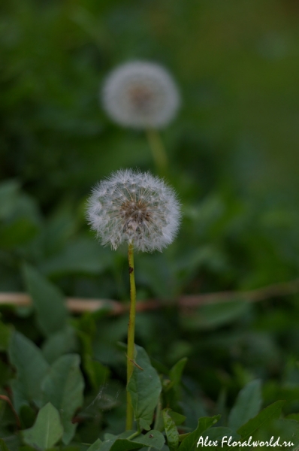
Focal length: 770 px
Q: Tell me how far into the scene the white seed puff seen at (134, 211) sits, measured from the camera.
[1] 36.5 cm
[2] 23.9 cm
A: [1]
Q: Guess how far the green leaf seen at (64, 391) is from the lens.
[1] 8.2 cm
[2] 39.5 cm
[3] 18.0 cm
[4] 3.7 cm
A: [2]
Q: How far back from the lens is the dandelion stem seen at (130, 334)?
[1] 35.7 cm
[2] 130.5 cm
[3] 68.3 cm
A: [1]
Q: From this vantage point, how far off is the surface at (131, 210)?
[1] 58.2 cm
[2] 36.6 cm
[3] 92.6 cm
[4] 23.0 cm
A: [2]
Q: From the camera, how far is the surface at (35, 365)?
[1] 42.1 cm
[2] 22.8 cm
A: [1]
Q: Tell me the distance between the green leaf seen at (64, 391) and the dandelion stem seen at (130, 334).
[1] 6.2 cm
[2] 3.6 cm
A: [1]
